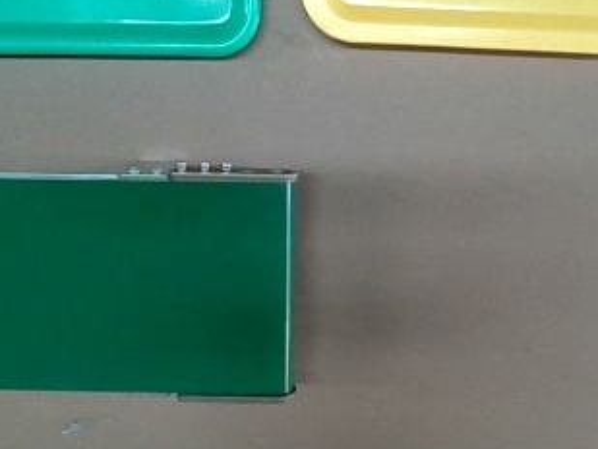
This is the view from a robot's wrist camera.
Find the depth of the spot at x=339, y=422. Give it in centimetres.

59.8 centimetres

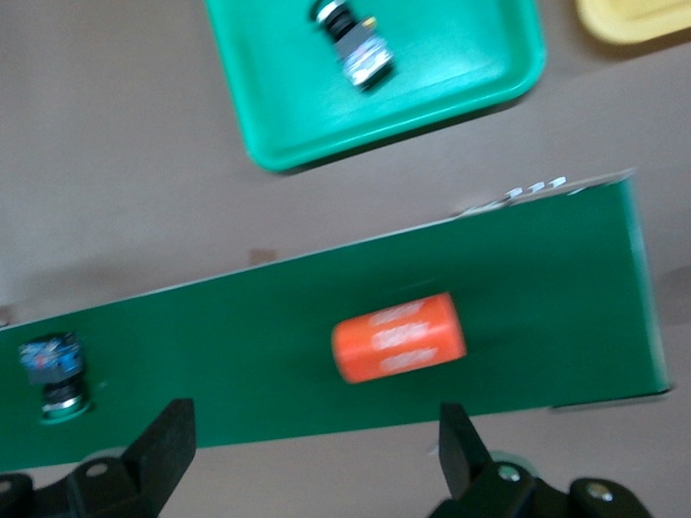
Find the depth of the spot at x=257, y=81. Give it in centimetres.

38.5 centimetres

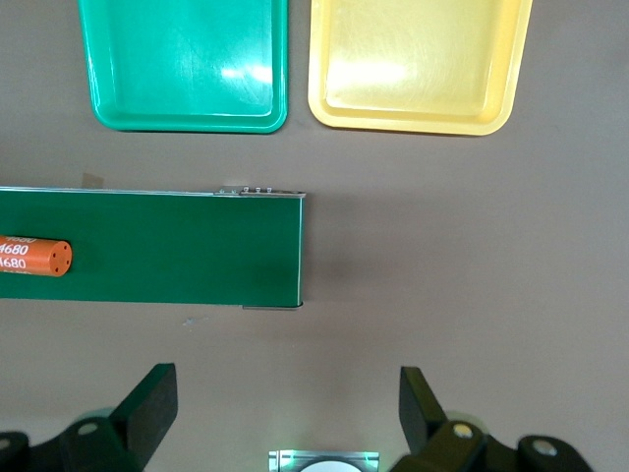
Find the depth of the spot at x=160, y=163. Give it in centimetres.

53.4 centimetres

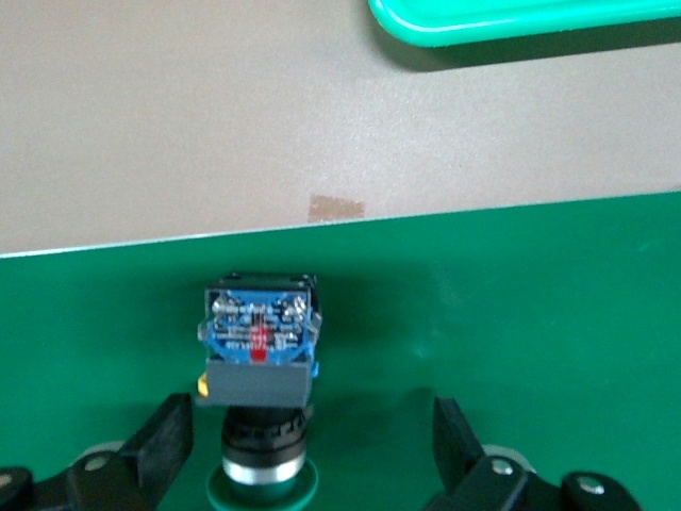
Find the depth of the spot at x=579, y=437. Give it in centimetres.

15.5 centimetres

